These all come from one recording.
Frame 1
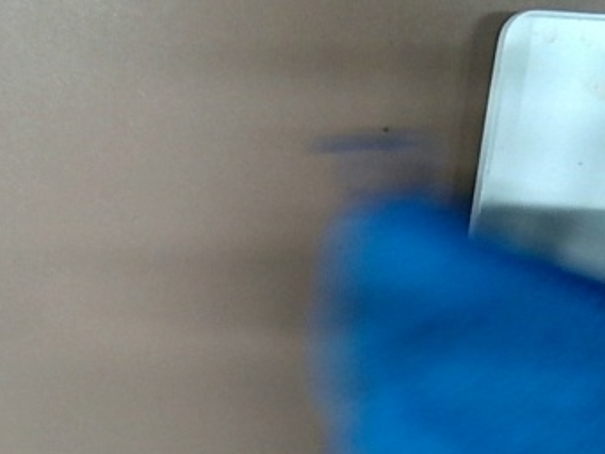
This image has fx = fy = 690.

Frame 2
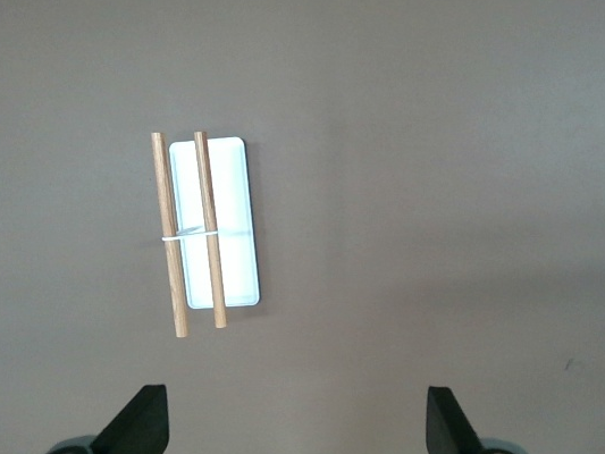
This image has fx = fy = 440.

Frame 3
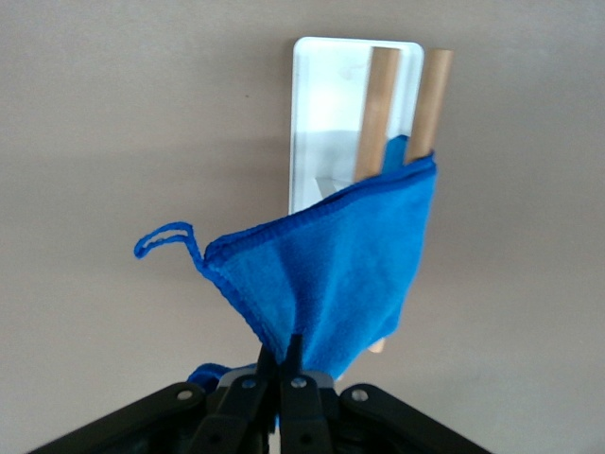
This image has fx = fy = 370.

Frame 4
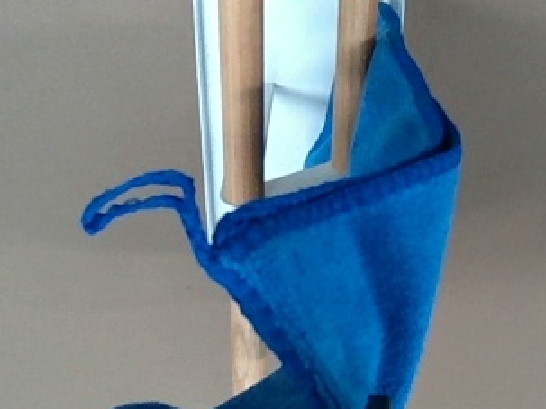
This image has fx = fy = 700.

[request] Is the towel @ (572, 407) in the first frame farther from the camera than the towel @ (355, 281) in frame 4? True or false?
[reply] true
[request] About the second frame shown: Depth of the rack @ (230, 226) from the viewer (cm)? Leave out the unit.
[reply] 64.0
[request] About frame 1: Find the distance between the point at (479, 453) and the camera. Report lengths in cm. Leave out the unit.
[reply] 24.6
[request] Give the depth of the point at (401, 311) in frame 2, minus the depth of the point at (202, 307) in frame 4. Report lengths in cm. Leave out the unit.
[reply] 17.6
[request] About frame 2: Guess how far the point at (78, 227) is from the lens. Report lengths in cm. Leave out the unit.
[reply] 66.5
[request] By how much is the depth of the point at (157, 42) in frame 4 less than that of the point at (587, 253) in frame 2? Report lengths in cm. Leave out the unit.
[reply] 22.3
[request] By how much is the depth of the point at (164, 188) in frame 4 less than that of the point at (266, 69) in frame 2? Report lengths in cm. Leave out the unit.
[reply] 20.6
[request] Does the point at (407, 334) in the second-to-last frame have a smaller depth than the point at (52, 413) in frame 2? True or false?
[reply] true
